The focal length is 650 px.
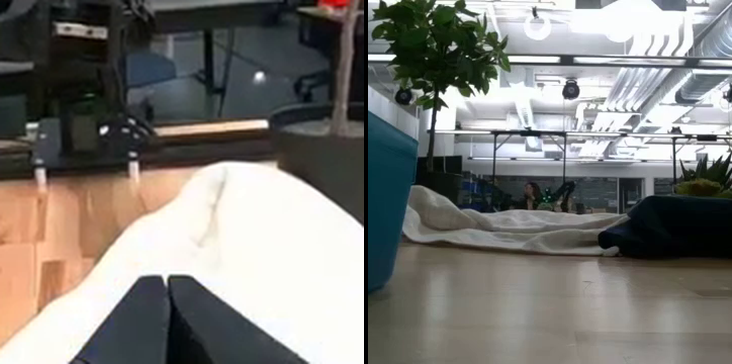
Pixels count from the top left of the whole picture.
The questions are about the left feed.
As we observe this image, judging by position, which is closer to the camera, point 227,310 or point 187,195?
point 227,310

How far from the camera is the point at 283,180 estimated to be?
0.55 m

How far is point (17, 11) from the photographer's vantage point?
0.54 meters

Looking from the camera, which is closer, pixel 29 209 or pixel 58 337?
pixel 58 337

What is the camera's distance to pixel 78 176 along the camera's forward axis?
74.8cm

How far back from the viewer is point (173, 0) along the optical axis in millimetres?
1359

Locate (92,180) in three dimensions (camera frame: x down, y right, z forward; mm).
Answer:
(-1, -104, 740)

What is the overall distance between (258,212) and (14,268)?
0.21 m

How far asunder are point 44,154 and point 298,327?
1.452 feet

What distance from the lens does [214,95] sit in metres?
4.03

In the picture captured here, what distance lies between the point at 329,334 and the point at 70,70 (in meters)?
0.45

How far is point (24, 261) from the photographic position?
54.7 centimetres

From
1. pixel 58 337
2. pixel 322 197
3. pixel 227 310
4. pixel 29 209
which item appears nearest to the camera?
pixel 227 310

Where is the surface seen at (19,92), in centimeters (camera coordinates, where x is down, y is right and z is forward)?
(-16.2, -29.9, 115.7)

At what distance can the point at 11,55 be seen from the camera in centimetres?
53.6

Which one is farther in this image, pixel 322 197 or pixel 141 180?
pixel 141 180

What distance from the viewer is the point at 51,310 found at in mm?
458

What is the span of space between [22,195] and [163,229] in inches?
8.88

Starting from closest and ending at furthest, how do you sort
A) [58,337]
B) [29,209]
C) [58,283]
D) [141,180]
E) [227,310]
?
[227,310], [58,337], [58,283], [29,209], [141,180]

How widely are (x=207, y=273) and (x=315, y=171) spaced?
12.7 cm

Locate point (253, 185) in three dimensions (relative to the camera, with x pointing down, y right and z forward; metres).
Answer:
(0.003, 0.056, 0.542)

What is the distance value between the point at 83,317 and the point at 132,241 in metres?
0.10

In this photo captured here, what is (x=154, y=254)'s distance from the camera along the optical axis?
0.53 m
